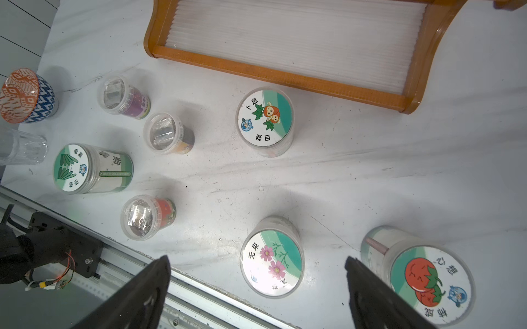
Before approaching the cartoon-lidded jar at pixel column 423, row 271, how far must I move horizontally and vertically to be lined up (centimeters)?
The move is 18.4 cm to the right and 10.1 cm down.
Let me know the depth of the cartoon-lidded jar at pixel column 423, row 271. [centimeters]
Close to 20.3 cm.
